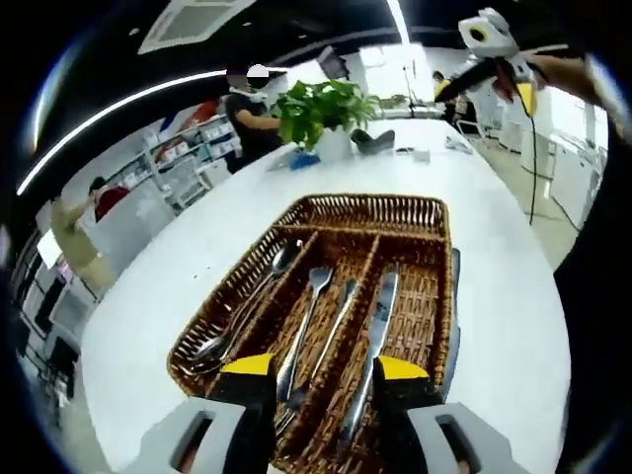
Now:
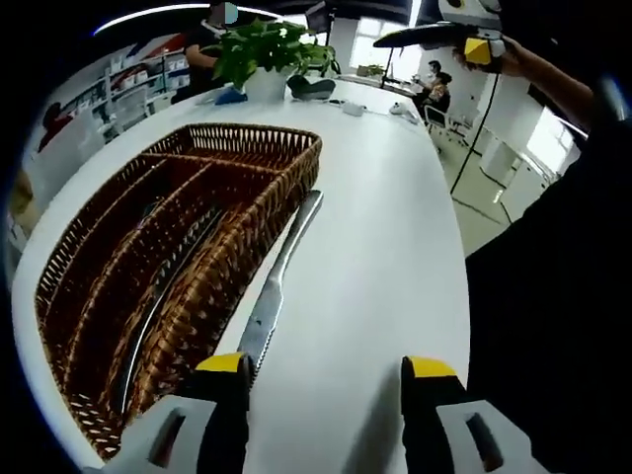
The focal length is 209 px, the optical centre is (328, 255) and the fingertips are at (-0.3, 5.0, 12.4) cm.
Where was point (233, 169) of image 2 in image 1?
[401, 239]
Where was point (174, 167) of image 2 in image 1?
[330, 238]
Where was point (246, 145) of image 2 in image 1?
[377, 213]
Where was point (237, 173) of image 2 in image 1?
[405, 242]
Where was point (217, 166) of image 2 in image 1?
[386, 237]
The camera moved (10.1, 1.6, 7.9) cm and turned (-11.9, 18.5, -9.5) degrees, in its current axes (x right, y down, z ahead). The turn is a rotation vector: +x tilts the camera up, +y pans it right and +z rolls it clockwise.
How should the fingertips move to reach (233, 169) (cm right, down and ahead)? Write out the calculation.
Match in image 1: (401, 239)
Lens distortion: too large to triangulate
Depth: about 16.4 cm
Right of the camera: about -8.6 cm
Down from the camera: about -7.9 cm
From the fingertips = (right, down, depth) - fingertips = (-8.6, -7.9, 16.4) - (-0.3, 5.0, 12.4) = (-8.3, -12.9, 4.0) cm
If I closed now, would that point be between the fingertips? no
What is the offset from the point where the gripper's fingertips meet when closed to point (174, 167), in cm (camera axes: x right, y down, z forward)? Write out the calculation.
Match in image 1: (330, 238)
Lens distortion: too large to triangulate
Depth: about 17.8 cm
Right of the camera: about -18.0 cm
Down from the camera: about -10.3 cm
From the fingertips = (right, down, depth) - fingertips = (-18.0, -10.3, 17.8) - (-0.3, 5.0, 12.4) = (-17.7, -15.3, 5.4) cm
If I closed now, would that point be between the fingertips? no
